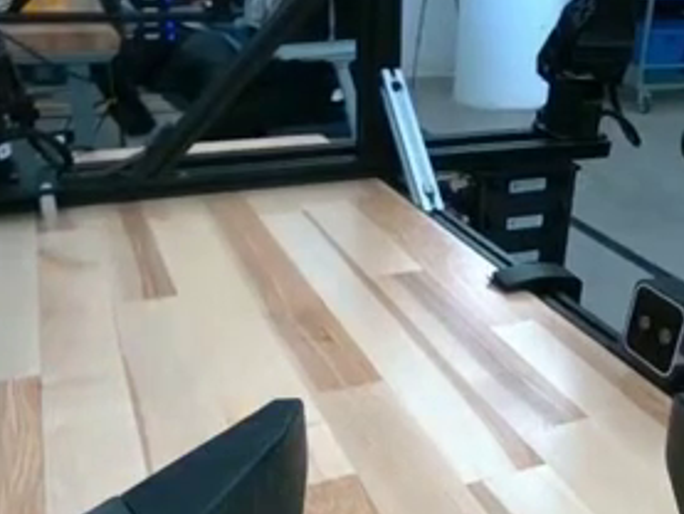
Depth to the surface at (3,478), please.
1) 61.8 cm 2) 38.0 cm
2
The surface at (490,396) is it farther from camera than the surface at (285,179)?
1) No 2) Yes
1
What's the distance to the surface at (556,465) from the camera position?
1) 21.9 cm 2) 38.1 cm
2
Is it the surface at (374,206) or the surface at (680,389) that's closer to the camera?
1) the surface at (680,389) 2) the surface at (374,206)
1
